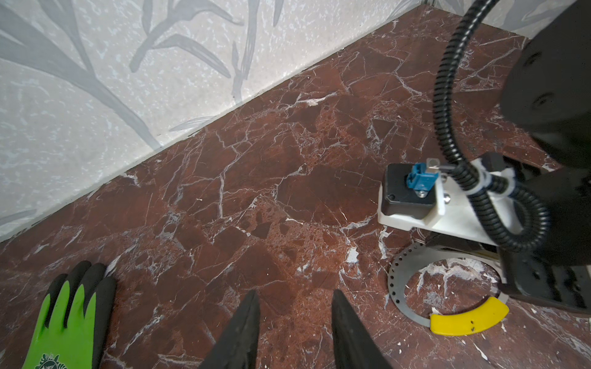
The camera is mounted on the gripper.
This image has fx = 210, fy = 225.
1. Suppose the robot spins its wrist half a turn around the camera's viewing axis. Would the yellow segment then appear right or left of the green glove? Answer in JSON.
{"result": "left"}
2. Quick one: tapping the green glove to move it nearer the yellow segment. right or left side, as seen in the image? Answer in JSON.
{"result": "left"}
